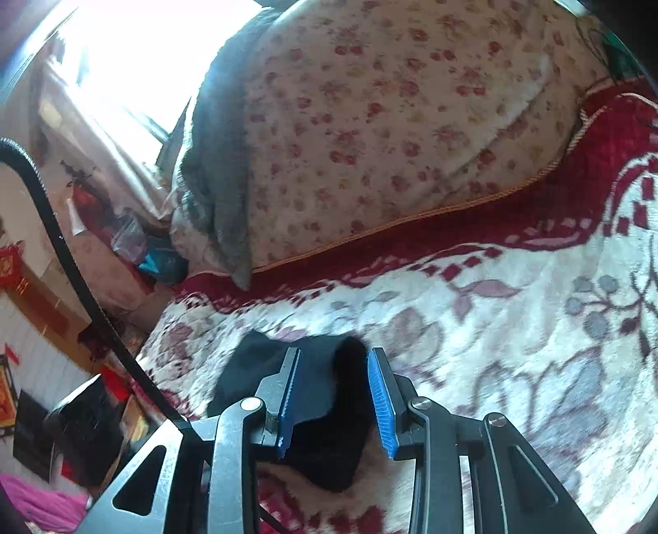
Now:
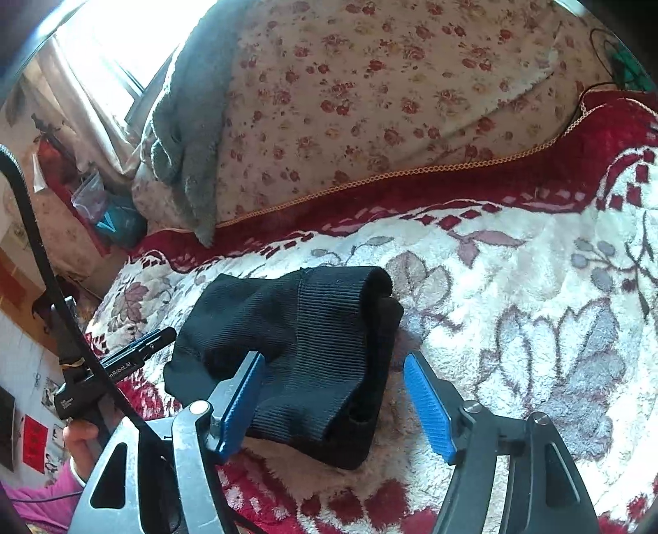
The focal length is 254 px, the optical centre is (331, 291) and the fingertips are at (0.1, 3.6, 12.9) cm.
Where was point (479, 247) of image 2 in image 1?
[474, 301]
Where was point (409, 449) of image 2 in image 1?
[389, 484]
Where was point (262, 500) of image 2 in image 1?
[282, 513]
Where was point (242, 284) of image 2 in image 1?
[267, 344]
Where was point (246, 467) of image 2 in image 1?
[272, 488]
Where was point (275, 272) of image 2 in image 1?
[301, 323]
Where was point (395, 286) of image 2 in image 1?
[392, 345]
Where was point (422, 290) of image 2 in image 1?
[416, 347]
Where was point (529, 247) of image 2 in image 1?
[523, 296]
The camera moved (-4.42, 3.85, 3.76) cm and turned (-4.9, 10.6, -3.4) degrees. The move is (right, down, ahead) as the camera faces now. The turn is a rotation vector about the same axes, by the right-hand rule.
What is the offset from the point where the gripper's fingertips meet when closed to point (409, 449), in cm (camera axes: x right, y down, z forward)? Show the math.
Match in image 1: (389, 484)
Lens distortion: large, but it mostly cancels out here
Without the rotation = (389, 484) rotated by (4.9, -10.6, 3.4) degrees = (329, 450)
Disparity in x = 329 - 409 = -80 px
Pixels from centre = 329 - 331 = -2 px
Depth = (focal length * move right - pixels from centre * move ahead) / disparity = (254 * (-4.42) - (-2) * 3.76) / (-80) = (-1122.68 - (-7.52)) / (-80) = -1115.16 / (-80) = 13.9 cm
Right of the camera ≈ 5.2 cm
Down from the camera ≈ 10.5 cm
Offset = (right, down, depth) - fingertips = (5.2, 10.5, 13.9) - (0.1, 3.6, 12.9) = (5.1, 6.9, 1.0) cm
Would closing now pinch that exact spot? no
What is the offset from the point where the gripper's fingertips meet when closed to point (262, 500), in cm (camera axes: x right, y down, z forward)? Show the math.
Match in image 1: (282, 513)
Lens distortion: too large to triangulate
Depth by eye ≈ 15.8 cm
Right of the camera ≈ -6.0 cm
Down from the camera ≈ 18.1 cm
Offset = (right, down, depth) - fingertips = (-6.0, 18.1, 15.8) - (0.1, 3.6, 12.9) = (-6.1, 14.5, 2.9) cm
Would closing now pinch that exact spot? no
